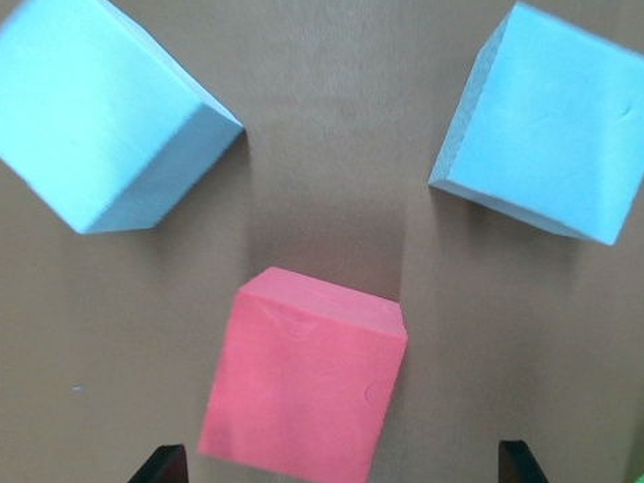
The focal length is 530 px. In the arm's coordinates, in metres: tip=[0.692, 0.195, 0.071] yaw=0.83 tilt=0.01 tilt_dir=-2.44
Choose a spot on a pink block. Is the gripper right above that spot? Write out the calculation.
Pink block: at (304, 394)
Spot straight below the gripper: (347, 428)
Offset right in the image ≈ -0.014 m
Offset up in the image ≈ 0.012 m
Image right, in the arm's axes = (cos(yaw), sin(yaw)) = (cos(0.83), sin(0.83)) = (0.675, 0.738)
Image up, in the arm's axes = (-sin(yaw), cos(yaw)) = (-0.738, 0.675)
Move = offset right · image right + offset up · image up = -0.014 · (0.675, 0.738) + 0.012 · (-0.738, 0.675) = (-0.018, -0.002) m
Target = tip + move = (0.692, 0.195) + (-0.018, -0.002) = (0.674, 0.193) m
Distance to move = √((-0.018)² + (-0.002)²) = 0.018 m
Lined up (within 0.02 m)? 0.018 < 0.02, so yes
